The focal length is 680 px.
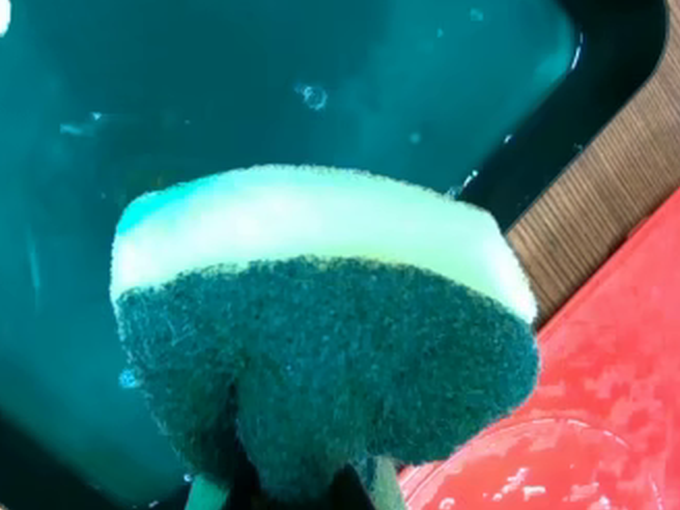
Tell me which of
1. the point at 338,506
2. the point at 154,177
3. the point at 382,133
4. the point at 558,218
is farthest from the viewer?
the point at 558,218

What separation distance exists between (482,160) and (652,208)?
8.8 cm

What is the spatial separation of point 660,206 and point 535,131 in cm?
7.4

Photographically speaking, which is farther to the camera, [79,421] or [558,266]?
[558,266]

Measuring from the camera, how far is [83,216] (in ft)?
0.729

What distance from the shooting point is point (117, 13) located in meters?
0.217

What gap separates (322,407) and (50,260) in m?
0.172

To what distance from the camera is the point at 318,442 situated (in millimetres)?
80

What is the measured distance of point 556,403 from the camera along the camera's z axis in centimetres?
29.6

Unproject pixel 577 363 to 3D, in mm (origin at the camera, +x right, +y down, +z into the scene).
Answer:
(102, 47, 296)

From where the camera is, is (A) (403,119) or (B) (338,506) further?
(A) (403,119)

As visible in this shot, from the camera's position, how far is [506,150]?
26.4cm

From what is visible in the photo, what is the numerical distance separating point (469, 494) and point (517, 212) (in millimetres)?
130

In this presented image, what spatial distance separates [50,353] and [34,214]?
4.8 cm

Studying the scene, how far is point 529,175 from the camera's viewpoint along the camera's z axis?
242mm

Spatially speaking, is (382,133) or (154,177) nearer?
(154,177)

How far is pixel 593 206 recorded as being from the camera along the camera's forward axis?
28.9cm

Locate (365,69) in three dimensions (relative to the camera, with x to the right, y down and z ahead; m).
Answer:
(0.009, -0.067, 0.245)

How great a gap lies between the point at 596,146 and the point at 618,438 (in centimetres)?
13.2

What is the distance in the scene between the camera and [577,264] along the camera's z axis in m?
0.291

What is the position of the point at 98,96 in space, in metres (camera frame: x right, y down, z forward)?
(-0.080, -0.052, 0.218)

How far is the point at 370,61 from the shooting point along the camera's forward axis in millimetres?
245

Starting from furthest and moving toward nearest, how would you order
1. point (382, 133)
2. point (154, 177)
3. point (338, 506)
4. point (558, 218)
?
point (558, 218) → point (382, 133) → point (154, 177) → point (338, 506)
